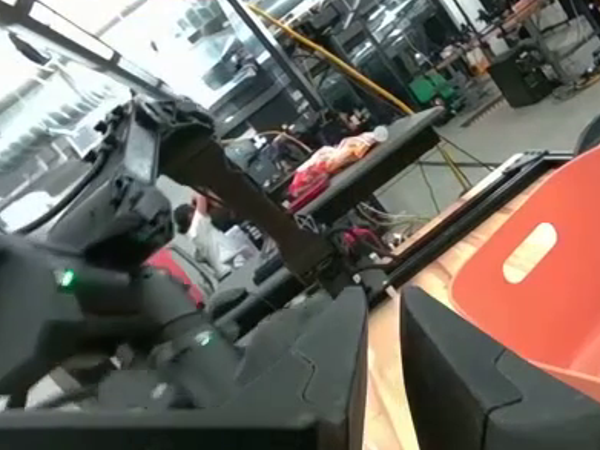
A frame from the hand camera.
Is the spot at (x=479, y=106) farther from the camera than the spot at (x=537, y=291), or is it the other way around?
spot at (x=479, y=106)

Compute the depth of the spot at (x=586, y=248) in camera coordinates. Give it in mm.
383

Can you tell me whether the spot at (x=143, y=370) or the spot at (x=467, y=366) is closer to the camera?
spot at (x=467, y=366)

